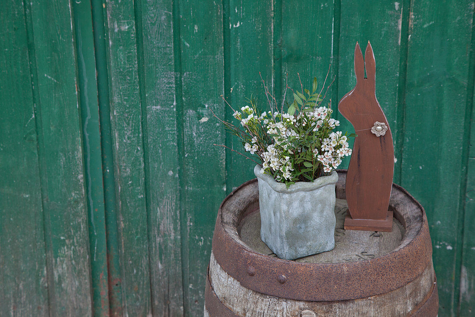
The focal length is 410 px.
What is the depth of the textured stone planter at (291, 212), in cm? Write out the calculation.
Opposite edges: (256, 165), (331, 250)
Real size ≈ 32.3 cm
Apparent size = sqrt((331 - 256)^2 + (250 - 165)^2) = 113 px
Distance from the camera = focal length * real size / apparent size = 410 * 32.3 / 113 = 117.2 cm
